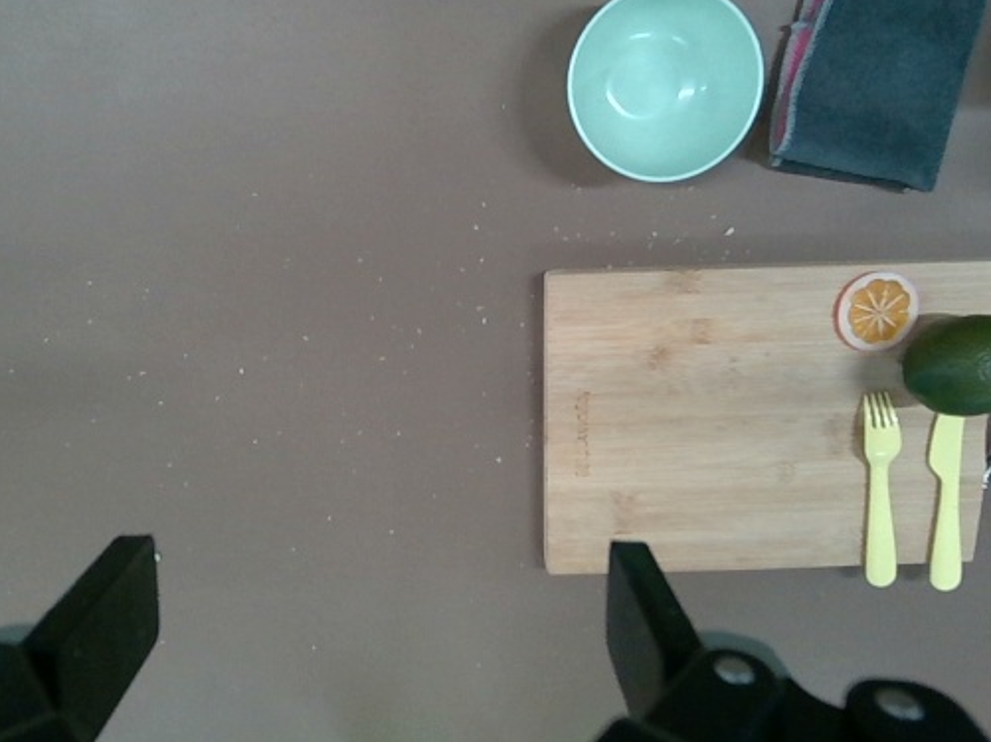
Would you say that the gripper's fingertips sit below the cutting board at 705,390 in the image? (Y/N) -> Y
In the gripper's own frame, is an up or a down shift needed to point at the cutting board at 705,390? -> down
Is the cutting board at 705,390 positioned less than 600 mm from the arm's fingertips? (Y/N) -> Y
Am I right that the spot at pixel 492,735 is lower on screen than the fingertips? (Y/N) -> Y
